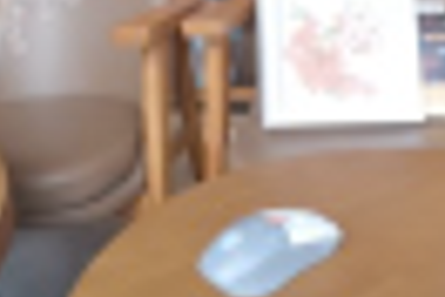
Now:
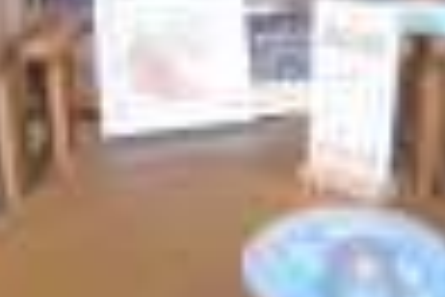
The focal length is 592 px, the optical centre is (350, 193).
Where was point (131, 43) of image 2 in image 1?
[297, 31]
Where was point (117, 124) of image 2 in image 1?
[280, 115]
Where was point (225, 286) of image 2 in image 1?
out of view
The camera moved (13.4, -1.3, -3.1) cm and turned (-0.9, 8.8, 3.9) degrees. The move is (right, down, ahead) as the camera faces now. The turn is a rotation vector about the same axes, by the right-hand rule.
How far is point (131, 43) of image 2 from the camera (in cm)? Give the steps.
Match in image 1: (297, 31)
Lens distortion: too large to triangulate
Depth by eye: about 98.5 cm
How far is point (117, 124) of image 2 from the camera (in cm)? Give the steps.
Match in image 1: (280, 115)
Lens distortion: too large to triangulate
Depth by eye: about 97.1 cm
